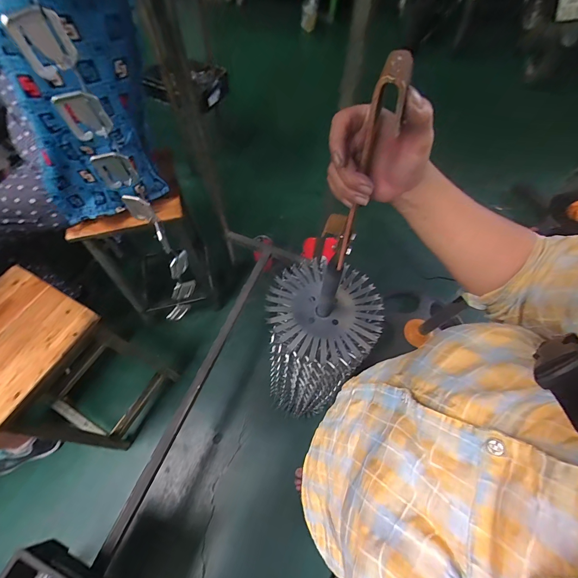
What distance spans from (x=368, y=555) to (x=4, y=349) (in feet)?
2.709

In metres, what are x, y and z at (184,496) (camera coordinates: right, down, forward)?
(-0.365, 0.730, 1.092)

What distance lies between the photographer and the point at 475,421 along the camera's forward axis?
0.215 meters

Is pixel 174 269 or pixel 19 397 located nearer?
pixel 174 269

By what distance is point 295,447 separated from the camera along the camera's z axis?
44.39 inches

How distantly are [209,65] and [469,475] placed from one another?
69.91 inches

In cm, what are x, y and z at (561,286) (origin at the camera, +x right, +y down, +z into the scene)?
(23.7, -0.2, 27.1)

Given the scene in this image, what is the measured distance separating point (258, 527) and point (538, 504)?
1.141 meters

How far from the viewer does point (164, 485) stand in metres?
1.097

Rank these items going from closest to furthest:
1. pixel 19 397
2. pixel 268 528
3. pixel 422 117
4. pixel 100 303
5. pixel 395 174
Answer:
pixel 422 117 → pixel 395 174 → pixel 19 397 → pixel 268 528 → pixel 100 303

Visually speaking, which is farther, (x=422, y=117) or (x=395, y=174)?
(x=395, y=174)

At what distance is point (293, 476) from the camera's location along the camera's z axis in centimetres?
110.0

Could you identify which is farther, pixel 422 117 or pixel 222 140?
pixel 222 140

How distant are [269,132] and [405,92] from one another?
1543 millimetres

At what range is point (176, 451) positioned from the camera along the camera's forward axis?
3.756ft

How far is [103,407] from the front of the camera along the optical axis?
1248mm

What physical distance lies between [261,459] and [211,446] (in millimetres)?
193

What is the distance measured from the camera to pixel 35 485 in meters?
1.144

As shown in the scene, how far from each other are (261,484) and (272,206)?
125.9 cm

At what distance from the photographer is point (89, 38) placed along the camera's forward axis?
533 millimetres

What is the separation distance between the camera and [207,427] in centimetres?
117.8

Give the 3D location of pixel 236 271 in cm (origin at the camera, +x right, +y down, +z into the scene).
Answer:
(-24.4, -8.2, 145.0)

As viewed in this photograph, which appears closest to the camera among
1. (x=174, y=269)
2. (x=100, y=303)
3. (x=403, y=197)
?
(x=403, y=197)
